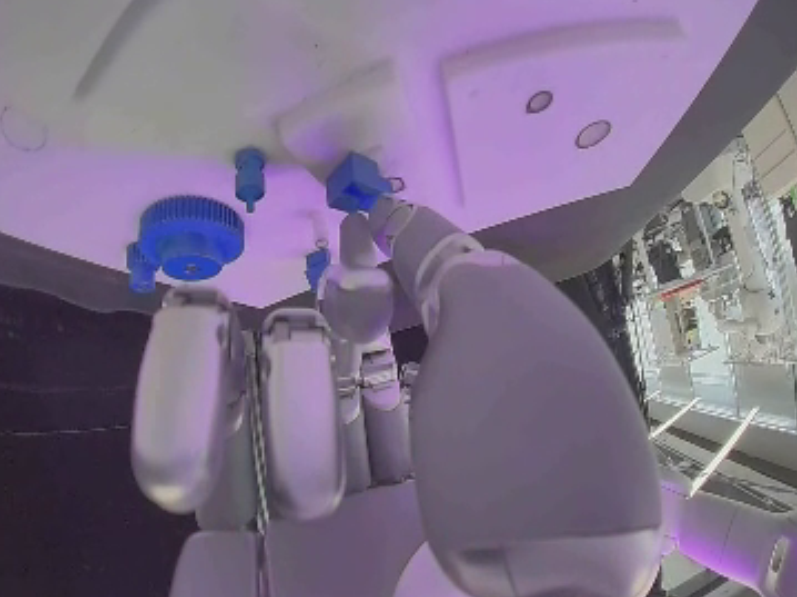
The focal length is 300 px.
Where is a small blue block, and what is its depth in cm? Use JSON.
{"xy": [356, 180], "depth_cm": 12.0}
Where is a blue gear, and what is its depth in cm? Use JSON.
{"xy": [189, 238], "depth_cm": 12.8}
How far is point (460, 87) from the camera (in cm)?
10.1
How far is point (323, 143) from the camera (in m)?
0.112
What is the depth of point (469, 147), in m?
0.136
